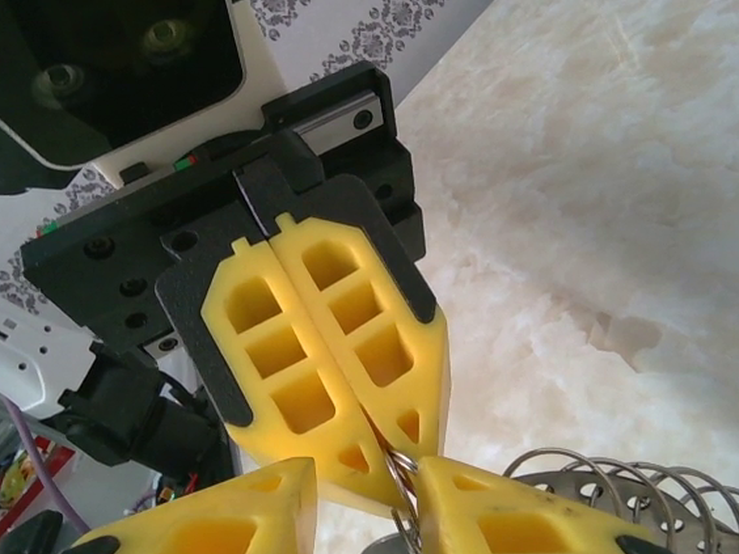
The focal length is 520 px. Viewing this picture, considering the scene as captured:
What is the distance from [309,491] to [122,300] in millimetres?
78

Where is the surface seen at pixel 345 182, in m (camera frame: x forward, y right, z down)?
(0.120, -0.006, -0.022)

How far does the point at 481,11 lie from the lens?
2.503 ft

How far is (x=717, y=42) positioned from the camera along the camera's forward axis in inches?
14.25

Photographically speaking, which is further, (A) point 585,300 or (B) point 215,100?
(A) point 585,300

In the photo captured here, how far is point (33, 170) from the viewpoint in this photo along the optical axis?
19.0cm

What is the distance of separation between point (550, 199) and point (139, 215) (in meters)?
0.33

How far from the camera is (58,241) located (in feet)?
0.38

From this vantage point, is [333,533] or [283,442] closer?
[283,442]

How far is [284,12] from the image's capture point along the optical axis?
26.65 inches

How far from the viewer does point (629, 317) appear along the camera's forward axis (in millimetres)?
279

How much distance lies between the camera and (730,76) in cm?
33.4

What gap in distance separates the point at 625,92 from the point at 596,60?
71 millimetres

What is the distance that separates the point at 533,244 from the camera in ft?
1.20

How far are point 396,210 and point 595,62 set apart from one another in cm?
37.7

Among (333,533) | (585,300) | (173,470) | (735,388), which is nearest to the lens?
(735,388)

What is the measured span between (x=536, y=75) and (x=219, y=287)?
0.48 m

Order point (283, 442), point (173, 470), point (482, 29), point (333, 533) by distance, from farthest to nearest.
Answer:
point (482, 29), point (173, 470), point (333, 533), point (283, 442)

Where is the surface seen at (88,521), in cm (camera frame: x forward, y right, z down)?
(58.9, -32.9, 28.7)

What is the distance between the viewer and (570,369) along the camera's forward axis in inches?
11.20

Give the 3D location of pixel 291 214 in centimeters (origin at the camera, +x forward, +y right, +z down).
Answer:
(11.8, -1.8, -1.4)

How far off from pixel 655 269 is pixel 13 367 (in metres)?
0.44

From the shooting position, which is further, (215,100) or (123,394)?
(123,394)
